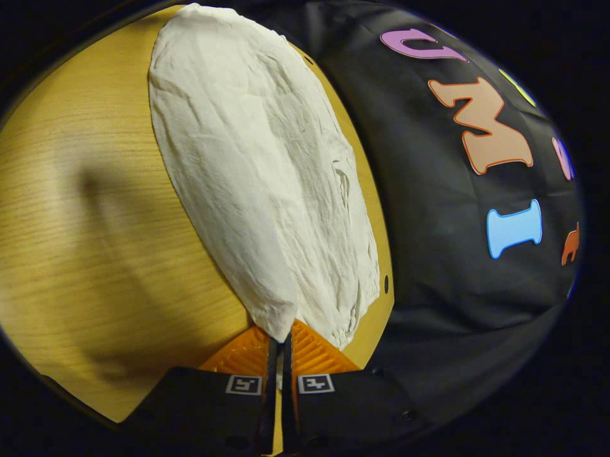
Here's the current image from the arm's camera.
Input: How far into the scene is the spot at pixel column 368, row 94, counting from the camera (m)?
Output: Approximately 0.56 m.
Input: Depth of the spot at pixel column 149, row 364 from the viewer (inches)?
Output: Approximately 2 in.
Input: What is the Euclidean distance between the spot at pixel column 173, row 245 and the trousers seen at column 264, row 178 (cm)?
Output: Approximately 8 cm.
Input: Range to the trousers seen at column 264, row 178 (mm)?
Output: Approximately 130 mm.
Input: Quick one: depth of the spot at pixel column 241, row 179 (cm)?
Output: Approximately 10 cm.
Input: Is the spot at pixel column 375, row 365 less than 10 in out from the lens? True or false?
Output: False.
